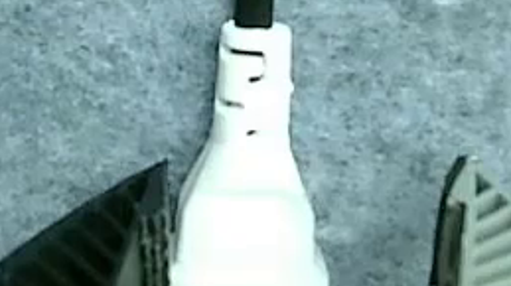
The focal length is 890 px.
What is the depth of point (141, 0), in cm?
12.1
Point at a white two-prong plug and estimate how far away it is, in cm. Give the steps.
Position in the image: (247, 253)
Endpoints: (181, 198), (311, 203)
Apparent span = sqrt((311 - 181)^2 + (203 - 198)^2) = 130 px
True span: about 1.8 cm
Distance = focal length * true span / apparent span = 890 * 1.8 / 130 = 12.3 cm
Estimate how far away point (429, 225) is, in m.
0.133
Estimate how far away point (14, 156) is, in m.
0.129
